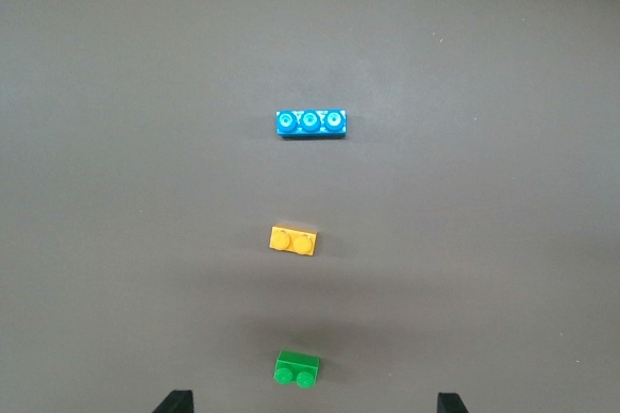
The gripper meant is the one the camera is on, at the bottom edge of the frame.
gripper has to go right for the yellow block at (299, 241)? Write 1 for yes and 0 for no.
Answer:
0
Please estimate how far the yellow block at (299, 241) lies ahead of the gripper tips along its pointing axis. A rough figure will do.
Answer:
Approximately 0.42 m.
